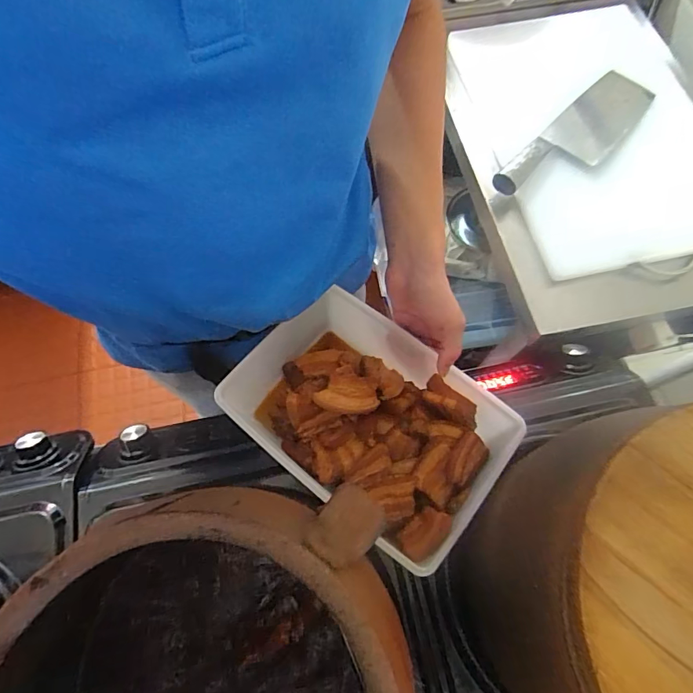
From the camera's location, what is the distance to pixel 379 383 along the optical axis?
1.624 feet

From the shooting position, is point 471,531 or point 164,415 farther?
point 164,415

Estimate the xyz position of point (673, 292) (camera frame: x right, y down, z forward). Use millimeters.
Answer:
(626, -104, 863)

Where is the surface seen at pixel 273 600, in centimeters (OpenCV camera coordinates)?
(-6.1, 21.2, 37.7)

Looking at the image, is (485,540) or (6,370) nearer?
(485,540)

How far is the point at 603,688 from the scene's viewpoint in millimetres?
221

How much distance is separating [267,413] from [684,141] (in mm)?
781

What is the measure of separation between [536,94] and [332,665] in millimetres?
1003

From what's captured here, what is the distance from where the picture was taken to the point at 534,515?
1.063 ft

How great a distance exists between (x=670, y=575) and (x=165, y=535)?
0.28m

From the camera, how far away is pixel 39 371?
1.49 metres

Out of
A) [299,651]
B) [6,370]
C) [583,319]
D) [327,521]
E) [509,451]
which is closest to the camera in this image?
[327,521]

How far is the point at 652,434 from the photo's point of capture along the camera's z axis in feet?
0.88

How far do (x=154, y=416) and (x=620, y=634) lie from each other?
126.5cm

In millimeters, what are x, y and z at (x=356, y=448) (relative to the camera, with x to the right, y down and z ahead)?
(10, 104, 459)

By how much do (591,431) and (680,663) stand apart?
152mm

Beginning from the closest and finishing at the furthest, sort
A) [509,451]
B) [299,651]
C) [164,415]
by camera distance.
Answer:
[299,651] → [509,451] → [164,415]

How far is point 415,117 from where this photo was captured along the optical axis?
0.41 m

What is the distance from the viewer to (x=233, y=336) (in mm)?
431

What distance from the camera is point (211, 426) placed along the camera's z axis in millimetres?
560

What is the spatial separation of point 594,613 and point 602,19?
1005mm

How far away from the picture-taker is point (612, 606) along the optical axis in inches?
9.27
